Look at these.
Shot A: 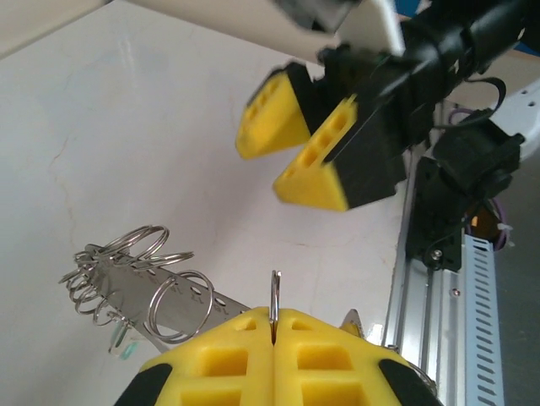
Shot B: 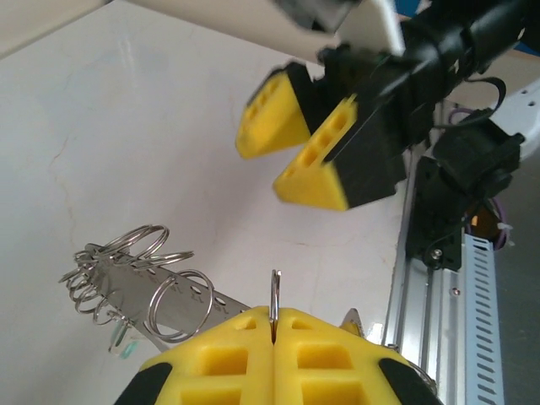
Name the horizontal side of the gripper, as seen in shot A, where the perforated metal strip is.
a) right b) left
a)
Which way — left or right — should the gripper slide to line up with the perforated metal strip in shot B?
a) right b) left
a)
